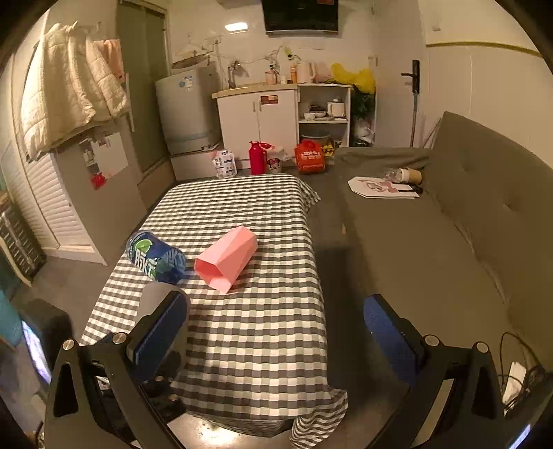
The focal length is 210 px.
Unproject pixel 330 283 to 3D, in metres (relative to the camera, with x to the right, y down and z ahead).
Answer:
(0.231, 0.222, 0.879)

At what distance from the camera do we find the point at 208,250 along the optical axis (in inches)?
11.61

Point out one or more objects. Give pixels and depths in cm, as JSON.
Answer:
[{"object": "pink faceted cup", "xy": [226, 257], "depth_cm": 28.4}, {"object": "blue drink bottle", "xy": [156, 261], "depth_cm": 27.6}]

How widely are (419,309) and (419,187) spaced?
755mm

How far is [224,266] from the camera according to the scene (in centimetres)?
27.7

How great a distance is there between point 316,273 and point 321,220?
3.172 feet

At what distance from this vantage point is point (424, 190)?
90.4cm

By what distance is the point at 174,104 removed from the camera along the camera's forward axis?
59.45 inches

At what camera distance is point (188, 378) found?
196mm

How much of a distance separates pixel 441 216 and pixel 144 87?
92.18 inches

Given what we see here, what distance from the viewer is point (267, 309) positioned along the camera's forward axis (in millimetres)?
275

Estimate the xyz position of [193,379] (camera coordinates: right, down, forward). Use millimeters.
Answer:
(-101, 178, 196)

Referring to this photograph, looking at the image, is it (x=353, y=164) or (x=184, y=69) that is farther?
(x=184, y=69)

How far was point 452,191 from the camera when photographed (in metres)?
0.684

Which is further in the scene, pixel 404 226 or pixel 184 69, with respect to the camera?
pixel 184 69

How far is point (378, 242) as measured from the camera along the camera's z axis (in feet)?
2.128

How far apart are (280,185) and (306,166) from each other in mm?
1311

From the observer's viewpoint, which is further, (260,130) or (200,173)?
(200,173)
